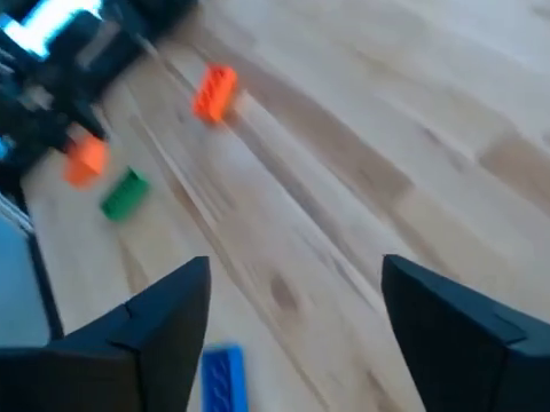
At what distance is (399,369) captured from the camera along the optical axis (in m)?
0.28

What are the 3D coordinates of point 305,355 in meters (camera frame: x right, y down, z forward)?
(0.025, 0.125, 0.312)

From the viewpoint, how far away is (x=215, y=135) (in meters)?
0.45

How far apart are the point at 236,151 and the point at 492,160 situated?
9.84 inches

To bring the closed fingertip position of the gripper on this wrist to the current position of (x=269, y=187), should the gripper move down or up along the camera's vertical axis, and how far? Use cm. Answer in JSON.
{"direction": "up", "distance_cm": 3.8}

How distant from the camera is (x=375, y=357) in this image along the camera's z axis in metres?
0.29

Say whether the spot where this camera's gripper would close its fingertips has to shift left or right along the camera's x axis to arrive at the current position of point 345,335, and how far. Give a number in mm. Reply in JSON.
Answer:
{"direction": "right", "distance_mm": 50}

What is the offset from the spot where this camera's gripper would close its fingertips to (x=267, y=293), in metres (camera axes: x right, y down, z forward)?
(-0.015, 0.062, 0.237)

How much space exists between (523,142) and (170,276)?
12.37 inches

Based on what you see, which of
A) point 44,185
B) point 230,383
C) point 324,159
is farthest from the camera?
point 44,185

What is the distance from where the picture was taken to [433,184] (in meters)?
0.32

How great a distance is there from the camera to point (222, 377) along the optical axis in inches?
12.63

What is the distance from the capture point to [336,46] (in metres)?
0.41

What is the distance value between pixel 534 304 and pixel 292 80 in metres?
0.31

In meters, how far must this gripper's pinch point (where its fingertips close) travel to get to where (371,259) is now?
0.22

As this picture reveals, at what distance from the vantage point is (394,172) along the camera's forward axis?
336 millimetres

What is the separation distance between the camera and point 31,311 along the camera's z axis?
1.555 ft

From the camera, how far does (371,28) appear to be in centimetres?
40.2

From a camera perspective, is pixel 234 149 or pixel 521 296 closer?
pixel 521 296

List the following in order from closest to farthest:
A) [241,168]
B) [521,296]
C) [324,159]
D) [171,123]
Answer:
[521,296], [324,159], [241,168], [171,123]

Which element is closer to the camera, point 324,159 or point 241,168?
point 324,159

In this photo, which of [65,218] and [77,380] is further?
[65,218]

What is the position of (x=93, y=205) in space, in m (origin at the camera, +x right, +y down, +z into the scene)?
(-0.247, -0.001, 0.497)

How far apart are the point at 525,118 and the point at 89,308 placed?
482 mm

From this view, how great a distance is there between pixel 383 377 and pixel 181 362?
0.25 meters

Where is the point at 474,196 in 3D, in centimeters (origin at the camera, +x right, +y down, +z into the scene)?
(16.0, -0.8, 30.2)

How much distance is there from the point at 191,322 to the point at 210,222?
32.1 centimetres
